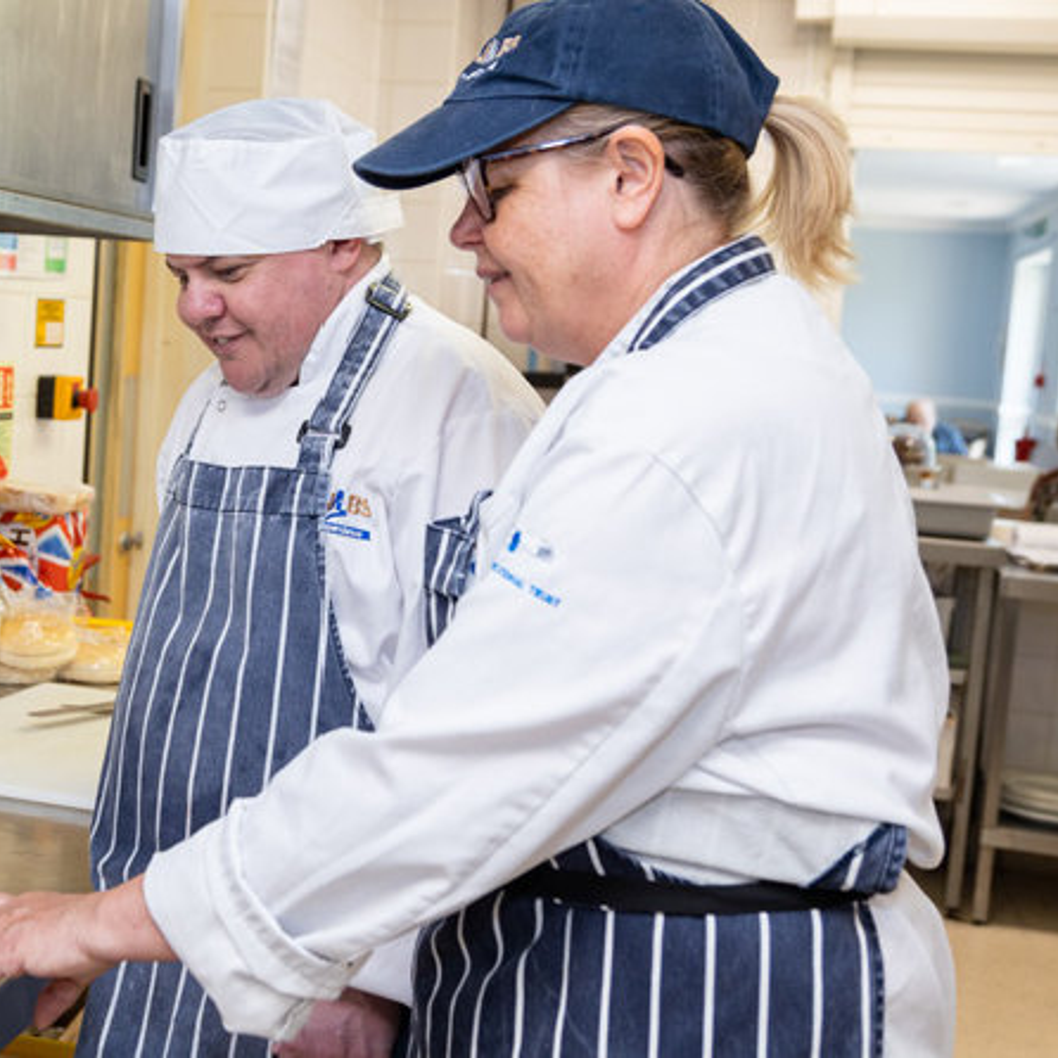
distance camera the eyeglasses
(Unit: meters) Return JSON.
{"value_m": 1.7}
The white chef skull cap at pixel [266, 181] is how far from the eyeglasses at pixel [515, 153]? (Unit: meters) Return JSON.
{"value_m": 0.5}
